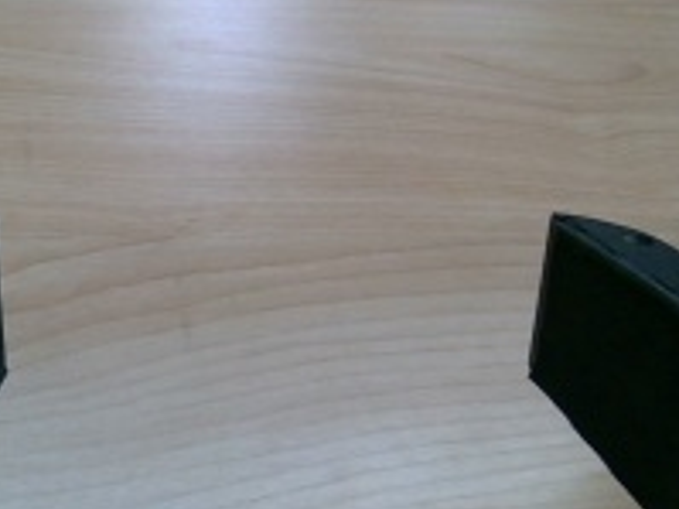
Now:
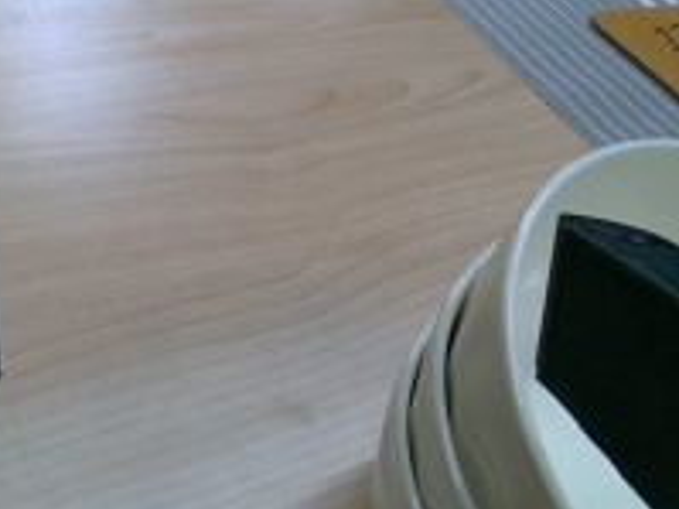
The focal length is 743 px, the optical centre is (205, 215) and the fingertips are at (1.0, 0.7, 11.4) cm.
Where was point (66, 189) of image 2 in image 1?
[376, 111]
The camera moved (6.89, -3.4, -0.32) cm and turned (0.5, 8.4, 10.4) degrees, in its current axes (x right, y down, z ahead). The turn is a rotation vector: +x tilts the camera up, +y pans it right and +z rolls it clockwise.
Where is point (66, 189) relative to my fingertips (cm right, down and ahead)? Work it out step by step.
In image 1: (376, 111)
Lens distortion: small
Without the rotation = (376, 111) rotated by (-0.5, -8.4, -10.4) degrees = (244, 101)
Disparity in x = 244 - 66 = 178 px
Pixels from centre = 244 - 205 = 39 px
Depth = (focal length × move right - pixels from centre × move ahead) / disparity = (743 × 6.89 - 39 × (-0.32)) / 178 = (5119.27 - (-12.48)) / 178 = 5131.75 / 178 = 28.8 cm
Right of the camera = (x - centre x) × depth / focal length = (66 - 205) × 28.8 / 743 = -5.4 cm
Down from the camera = (y - centre y) × depth / focal length = (189 - 215) × 28.8 / 743 = -1.0 cm
Offset = (right, down, depth) - fingertips = (-5.4, -1.0, 28.8) - (1.0, 0.7, 11.4) = (-6.4, -1.7, 17.4) cm
Between the fingers? no
